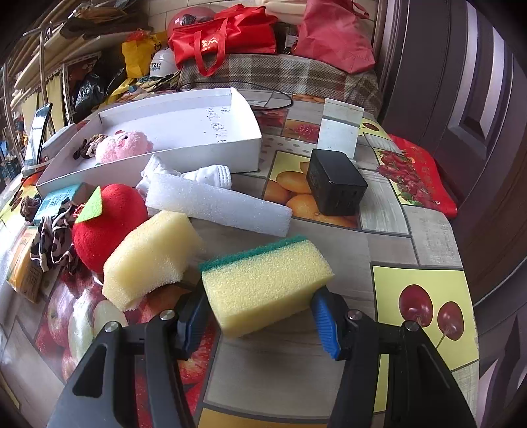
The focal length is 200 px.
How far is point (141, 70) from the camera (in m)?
0.63
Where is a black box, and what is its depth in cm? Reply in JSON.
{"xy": [337, 184], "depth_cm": 16.0}
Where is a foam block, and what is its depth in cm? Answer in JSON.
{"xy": [202, 201], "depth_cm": 10.8}
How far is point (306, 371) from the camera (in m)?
0.09
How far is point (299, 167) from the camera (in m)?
0.24
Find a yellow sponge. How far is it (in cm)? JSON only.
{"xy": [253, 288], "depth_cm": 8.4}
